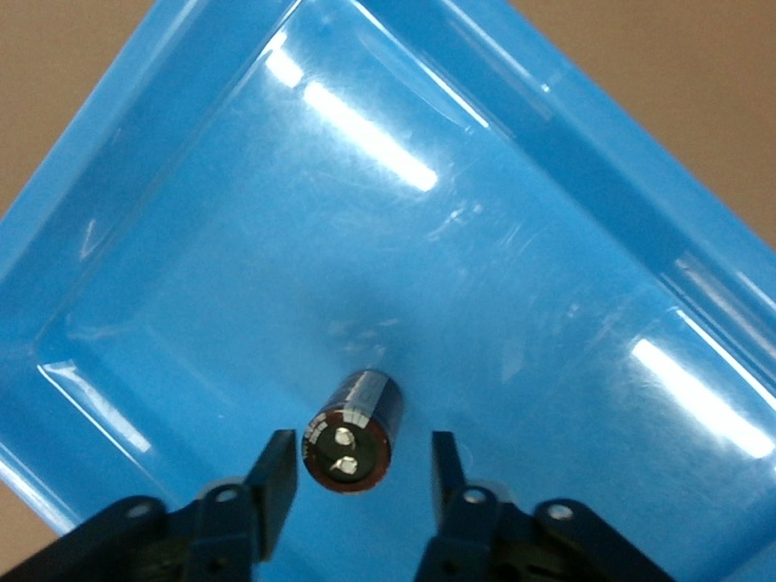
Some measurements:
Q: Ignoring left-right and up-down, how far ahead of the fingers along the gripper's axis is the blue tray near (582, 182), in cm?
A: Roughly 1.3 cm ahead of the tips.
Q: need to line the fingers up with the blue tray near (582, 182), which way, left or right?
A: Right for the blue tray near (582, 182).
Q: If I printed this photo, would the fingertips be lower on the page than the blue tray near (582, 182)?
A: Yes.
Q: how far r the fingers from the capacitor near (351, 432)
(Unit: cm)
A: The gap is 2.1 cm.
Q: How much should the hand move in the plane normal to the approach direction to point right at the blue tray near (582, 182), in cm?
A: Go 7.9 cm right and 10.2 cm up.
